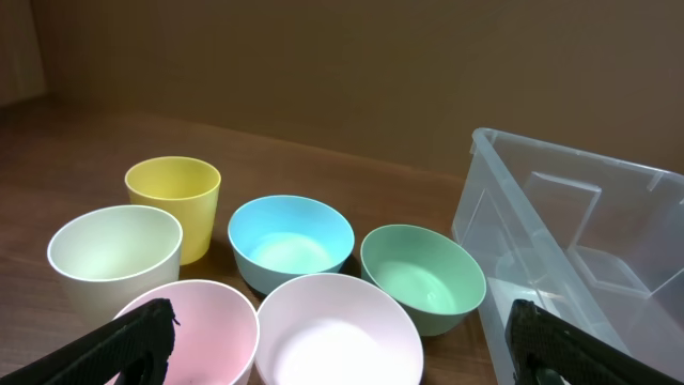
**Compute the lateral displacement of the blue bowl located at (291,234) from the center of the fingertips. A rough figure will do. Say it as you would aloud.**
left by fifty-eight millimetres

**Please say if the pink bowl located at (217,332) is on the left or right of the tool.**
left

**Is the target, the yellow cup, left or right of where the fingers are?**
left

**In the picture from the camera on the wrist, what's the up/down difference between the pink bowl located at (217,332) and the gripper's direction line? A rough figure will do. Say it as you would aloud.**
down by one hundred three millimetres

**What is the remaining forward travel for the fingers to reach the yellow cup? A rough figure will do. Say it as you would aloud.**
two hundred thirty-four millimetres

